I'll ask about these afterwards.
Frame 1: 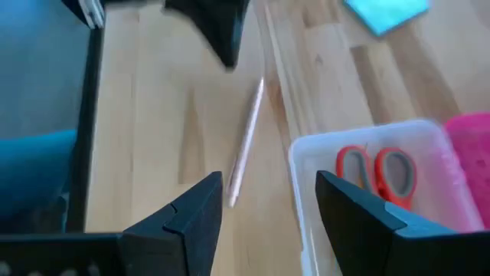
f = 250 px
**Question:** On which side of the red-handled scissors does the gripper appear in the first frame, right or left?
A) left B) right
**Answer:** A

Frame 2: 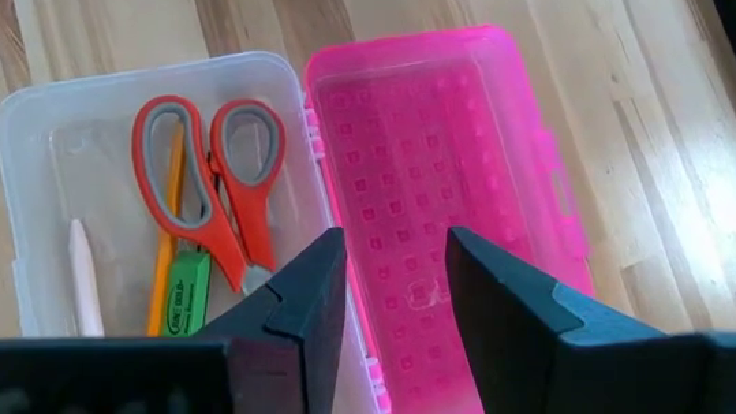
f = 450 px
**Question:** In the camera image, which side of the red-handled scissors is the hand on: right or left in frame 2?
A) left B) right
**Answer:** B

